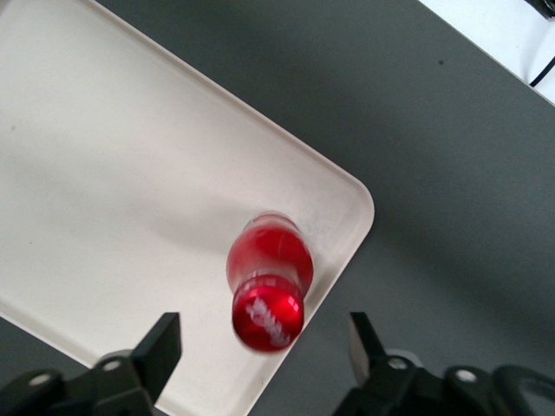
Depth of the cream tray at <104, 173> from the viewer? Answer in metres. It's about 0.293 m away.
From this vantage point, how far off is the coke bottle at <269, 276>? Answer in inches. The coke bottle at <269, 276> sits about 6.1 in away.
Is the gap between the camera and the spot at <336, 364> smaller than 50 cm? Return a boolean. True
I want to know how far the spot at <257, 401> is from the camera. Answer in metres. 0.314 m from the camera.
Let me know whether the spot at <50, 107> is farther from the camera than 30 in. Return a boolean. False
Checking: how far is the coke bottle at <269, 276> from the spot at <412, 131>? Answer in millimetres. About 231 mm.
